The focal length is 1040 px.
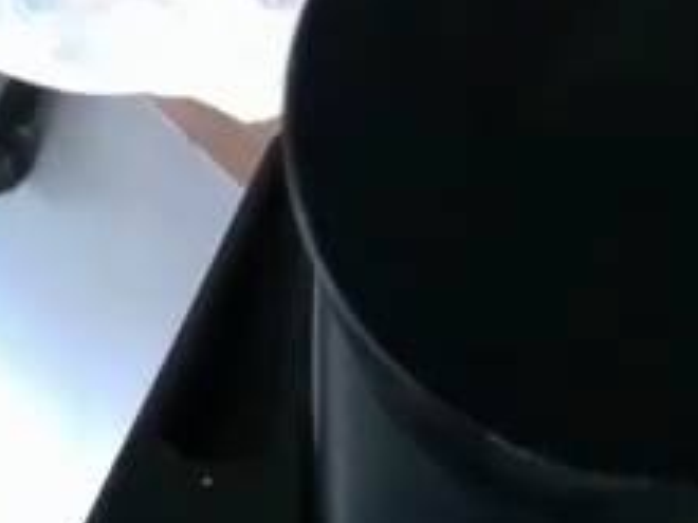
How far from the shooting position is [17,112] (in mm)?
1950

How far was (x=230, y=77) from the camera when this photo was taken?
1.273 ft

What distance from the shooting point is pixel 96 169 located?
1840 mm

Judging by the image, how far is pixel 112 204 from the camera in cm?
179.3

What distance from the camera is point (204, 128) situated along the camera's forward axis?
0.45 m

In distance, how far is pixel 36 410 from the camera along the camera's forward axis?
1.94 meters

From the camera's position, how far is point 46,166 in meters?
1.97

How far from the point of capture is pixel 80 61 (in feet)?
1.28

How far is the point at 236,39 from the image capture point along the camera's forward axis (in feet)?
1.27
